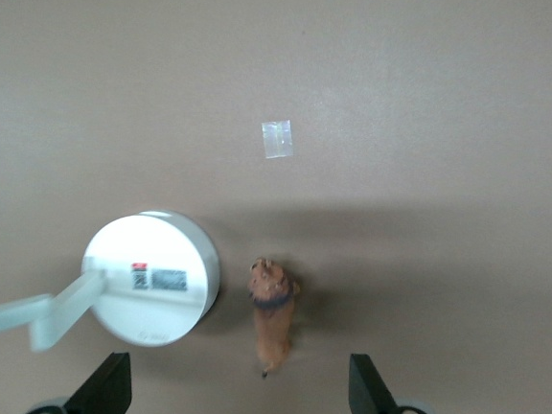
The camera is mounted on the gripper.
Question: How far should you strafe to line up with the white round-based stand seen at (152, 278)? I need it in centimeters.
Answer: left by 8.9 cm

Question: How far forward along the gripper's axis does the lion statue seen at (271, 321) sit relative to the gripper's fingertips? I need it in centimeters.
Answer: about 11.2 cm

Question: Project the fingertip-to-white round-based stand seen at (152, 278) vector onto the approach axis: how long is it? I need it in centimeters.
Answer: about 16.5 cm

Question: The lion statue seen at (271, 321), relative to the gripper: left side or right side?
Answer: right

